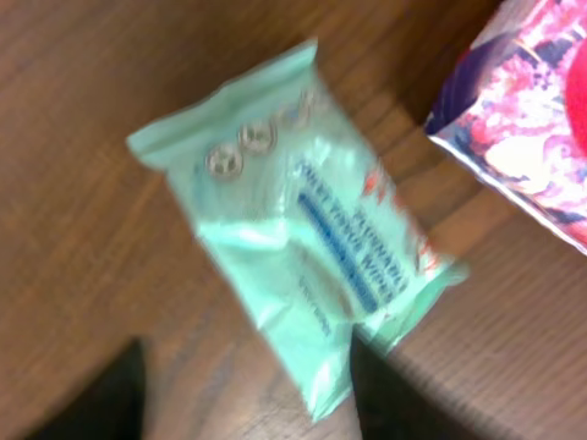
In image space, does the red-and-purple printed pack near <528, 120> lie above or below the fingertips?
above

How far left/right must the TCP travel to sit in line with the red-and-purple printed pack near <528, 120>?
right by 3 inches

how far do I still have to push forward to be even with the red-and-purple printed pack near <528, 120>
2 inches

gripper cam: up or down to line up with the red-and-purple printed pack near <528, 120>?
up

